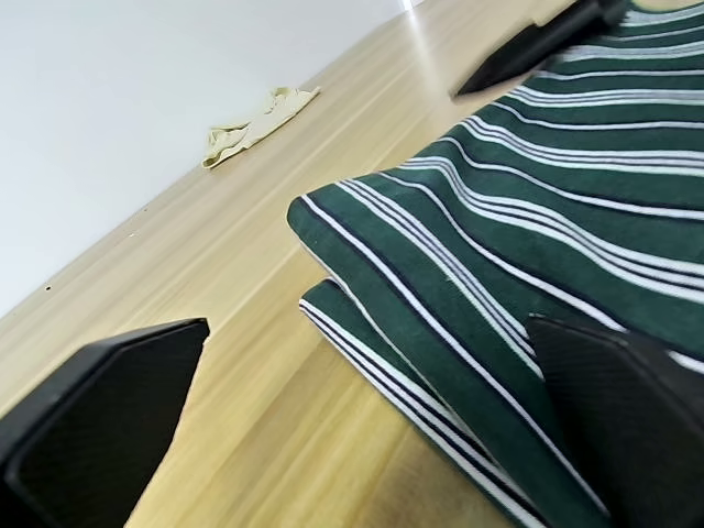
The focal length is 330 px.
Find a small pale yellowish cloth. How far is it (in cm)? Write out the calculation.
Pixel: (260, 122)
Opposite edges: (204, 154), (309, 90)
Size in the image = sqrt((309 - 204)^2 + (154 - 90)^2) = 123 px
True size ≈ 19.9 cm
Distance from the camera = focal length * true size / size in the image = 330 * 19.9 / 123 = 53.4 cm
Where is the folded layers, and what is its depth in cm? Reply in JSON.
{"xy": [518, 331], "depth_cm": 10.8}
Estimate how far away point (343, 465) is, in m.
0.109
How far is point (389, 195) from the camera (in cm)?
15.4
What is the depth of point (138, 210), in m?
0.545
